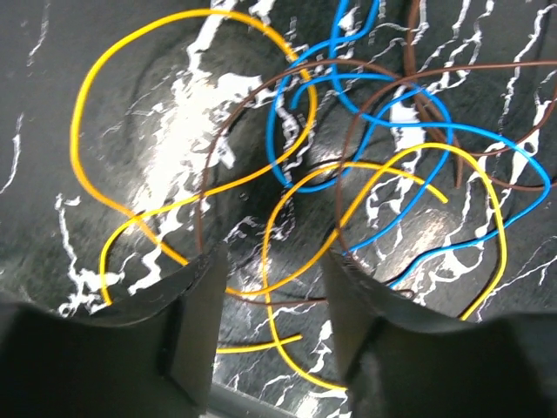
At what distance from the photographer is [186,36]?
0.147 meters

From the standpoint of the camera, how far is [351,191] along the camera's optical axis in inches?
6.65

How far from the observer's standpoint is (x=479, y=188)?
172mm

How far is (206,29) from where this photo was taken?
146 mm

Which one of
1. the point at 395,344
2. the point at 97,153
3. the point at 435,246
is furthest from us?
the point at 435,246

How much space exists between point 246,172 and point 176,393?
0.356 feet

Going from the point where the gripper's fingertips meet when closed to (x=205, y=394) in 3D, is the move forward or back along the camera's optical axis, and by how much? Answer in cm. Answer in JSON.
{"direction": "back", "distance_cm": 4.2}

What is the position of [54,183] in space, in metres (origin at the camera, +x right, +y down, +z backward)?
(-0.108, -0.014, -0.161)

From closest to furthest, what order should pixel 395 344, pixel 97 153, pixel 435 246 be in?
pixel 395 344 → pixel 97 153 → pixel 435 246

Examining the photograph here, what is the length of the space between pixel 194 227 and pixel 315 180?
0.212 ft

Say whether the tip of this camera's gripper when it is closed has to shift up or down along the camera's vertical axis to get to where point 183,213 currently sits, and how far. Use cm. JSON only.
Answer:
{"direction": "up", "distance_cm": 1.9}

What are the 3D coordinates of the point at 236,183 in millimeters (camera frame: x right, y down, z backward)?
(-21, -14, -163)

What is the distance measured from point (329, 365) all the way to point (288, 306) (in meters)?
0.047

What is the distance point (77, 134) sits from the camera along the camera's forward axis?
15.5 cm

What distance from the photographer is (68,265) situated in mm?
173

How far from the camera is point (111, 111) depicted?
15.3 centimetres

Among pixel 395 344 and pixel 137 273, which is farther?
pixel 137 273

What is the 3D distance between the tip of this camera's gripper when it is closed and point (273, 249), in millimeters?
26

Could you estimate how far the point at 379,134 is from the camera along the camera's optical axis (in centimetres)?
16.2

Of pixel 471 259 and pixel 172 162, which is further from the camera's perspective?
pixel 471 259

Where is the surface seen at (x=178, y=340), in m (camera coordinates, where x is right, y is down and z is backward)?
(-0.022, 0.028, -0.073)

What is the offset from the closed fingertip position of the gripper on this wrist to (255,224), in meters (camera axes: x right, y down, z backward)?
(-0.010, -0.013, -0.022)

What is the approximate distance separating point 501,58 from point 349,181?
0.089 metres

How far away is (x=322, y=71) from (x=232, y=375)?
0.560ft

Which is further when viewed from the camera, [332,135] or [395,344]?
[332,135]

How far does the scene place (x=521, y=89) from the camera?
0.159m

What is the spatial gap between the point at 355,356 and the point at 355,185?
9.5 cm
